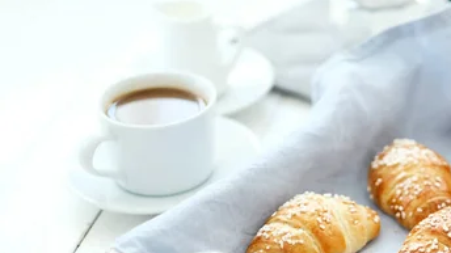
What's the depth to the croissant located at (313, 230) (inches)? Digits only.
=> 41.1
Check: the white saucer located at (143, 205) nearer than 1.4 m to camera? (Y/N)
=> Y
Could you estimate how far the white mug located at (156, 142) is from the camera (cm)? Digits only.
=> 108.7
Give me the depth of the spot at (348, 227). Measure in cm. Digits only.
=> 106.3
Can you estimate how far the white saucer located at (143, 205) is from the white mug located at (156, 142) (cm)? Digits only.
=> 5.1
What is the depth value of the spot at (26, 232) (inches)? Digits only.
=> 43.2
